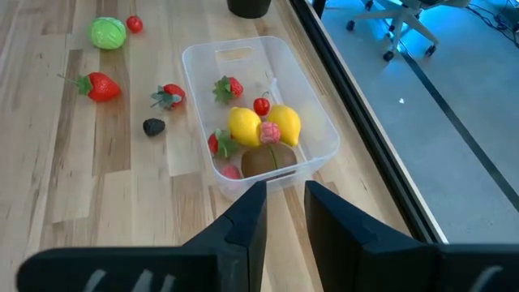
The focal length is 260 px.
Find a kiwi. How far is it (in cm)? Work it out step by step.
Location: (269, 157)
Edge pixels: (240, 165), (292, 150)
Span in the image = sqrt((292 - 240)**2 + (165 - 150)**2) = 54 px
True span ~ 6.3 cm
Depth = focal length * true span / span in the image = 260 * 6.3 / 54 = 30.3 cm
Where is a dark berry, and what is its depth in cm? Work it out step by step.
Location: (154, 126)
Edge pixels: (144, 131), (163, 121)
Span in the image = sqrt((163 - 144)**2 + (131 - 121)**2) = 21 px
True span ~ 2.6 cm
Depth = focal length * true span / span in the image = 260 * 2.6 / 21 = 32.2 cm
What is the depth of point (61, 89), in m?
0.36
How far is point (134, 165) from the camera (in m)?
0.32
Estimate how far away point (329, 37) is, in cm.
46.8
